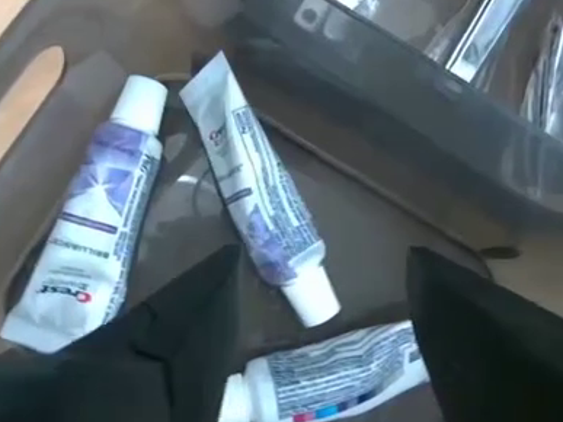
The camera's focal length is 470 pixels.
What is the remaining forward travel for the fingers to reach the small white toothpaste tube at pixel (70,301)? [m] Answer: 0.038 m.
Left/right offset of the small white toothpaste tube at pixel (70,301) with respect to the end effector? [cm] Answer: Left 8.4 cm.
